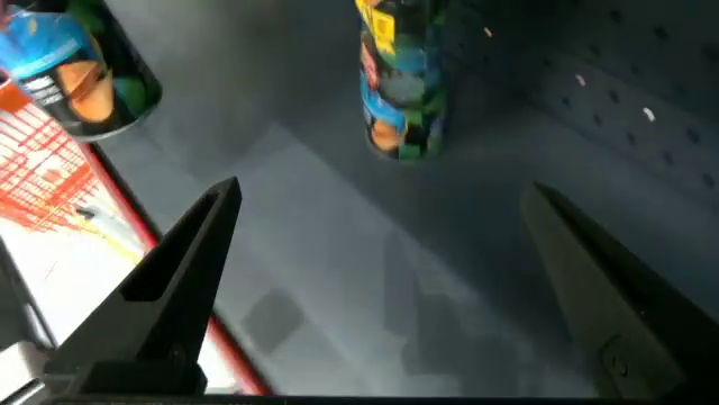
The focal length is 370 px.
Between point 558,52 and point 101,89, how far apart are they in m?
0.314

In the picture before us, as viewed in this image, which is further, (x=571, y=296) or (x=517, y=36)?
(x=517, y=36)

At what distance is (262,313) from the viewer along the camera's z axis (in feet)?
0.899

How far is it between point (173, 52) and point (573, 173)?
434mm

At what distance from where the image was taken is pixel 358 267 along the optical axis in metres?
0.277

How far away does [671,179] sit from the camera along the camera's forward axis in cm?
26.5

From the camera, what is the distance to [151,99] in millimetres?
269

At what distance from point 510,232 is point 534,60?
0.136m

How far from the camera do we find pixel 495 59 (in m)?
0.310

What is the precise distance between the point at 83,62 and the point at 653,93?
0.361 metres

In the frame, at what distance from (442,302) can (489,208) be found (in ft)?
0.264

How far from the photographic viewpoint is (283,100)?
1.188ft

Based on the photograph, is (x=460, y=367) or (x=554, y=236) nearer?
(x=554, y=236)

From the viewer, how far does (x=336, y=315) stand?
26.4 centimetres

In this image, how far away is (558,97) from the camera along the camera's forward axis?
29.0cm

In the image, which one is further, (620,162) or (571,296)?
(620,162)

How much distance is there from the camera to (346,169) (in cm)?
31.5

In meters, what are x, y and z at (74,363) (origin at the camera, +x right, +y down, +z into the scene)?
(-0.048, 0.028, 0.062)

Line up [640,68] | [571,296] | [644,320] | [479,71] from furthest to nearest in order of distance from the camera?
[479,71]
[640,68]
[571,296]
[644,320]

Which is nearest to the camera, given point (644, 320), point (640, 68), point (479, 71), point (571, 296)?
point (644, 320)

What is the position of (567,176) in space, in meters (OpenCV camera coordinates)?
(0.162, -0.020, 0.282)

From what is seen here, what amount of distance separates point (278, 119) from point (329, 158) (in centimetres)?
7.2

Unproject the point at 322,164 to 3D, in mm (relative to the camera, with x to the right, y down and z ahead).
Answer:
(-31, -32, 322)
